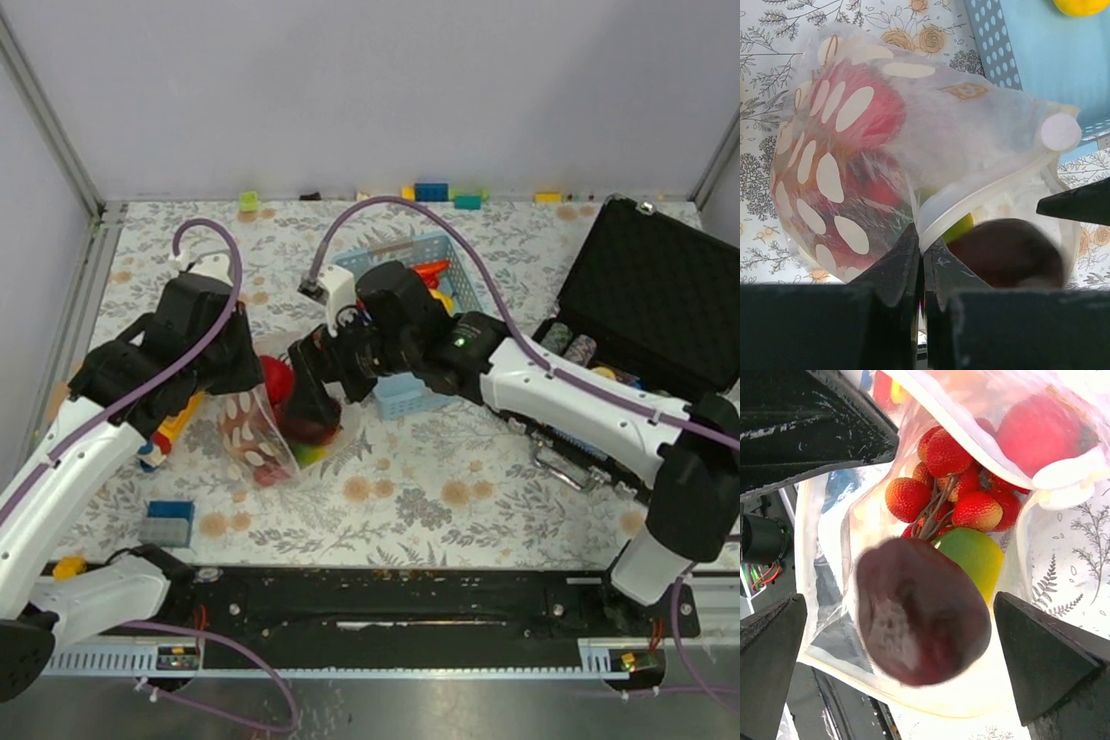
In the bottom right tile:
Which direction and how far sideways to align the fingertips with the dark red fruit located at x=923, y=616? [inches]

Around 0.5in to the right.

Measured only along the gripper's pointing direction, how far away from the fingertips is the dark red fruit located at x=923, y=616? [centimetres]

Around 0.9cm forward.

